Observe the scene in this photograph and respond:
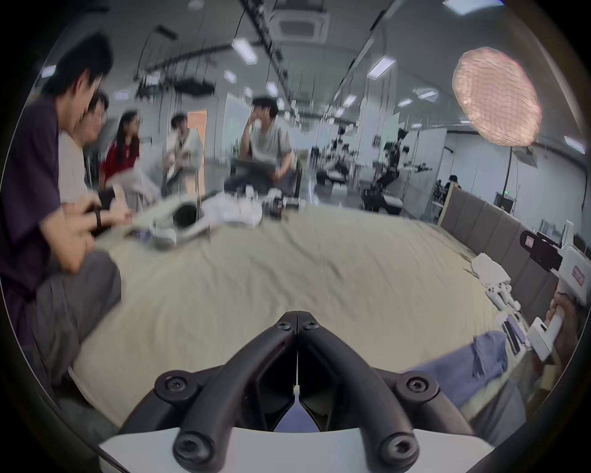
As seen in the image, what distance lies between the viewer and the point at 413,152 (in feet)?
9.184

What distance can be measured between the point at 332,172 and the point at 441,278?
391.9 centimetres

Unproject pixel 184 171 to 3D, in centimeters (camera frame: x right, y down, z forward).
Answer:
(-134.4, -78.3, 173.0)

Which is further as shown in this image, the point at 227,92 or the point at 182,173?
the point at 227,92

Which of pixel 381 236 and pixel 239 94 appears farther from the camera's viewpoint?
pixel 239 94

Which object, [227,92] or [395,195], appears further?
[227,92]

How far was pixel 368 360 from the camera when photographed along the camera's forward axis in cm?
25.8

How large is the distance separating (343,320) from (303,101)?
7.852 meters

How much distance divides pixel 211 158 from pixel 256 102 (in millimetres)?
5974

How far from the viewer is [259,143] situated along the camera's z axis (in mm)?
1411

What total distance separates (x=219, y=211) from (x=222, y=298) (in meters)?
0.449

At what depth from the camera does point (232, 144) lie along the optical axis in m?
6.040

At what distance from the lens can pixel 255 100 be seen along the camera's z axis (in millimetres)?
1233

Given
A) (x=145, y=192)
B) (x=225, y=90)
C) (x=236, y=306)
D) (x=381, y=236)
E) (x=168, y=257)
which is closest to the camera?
(x=236, y=306)

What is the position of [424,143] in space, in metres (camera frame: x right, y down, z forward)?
(2.406, -1.743, 2.363)

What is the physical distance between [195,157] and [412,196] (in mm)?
3708

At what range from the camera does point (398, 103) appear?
4.735 metres

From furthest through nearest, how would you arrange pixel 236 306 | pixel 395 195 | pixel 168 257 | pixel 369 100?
pixel 369 100, pixel 395 195, pixel 168 257, pixel 236 306

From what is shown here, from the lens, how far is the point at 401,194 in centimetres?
334.0

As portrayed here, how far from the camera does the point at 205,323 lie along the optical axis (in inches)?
11.25

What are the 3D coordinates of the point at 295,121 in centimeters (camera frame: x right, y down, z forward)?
(-1.2, -478.0, 621.2)

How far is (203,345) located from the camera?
0.801ft

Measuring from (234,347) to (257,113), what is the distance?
1.664 meters
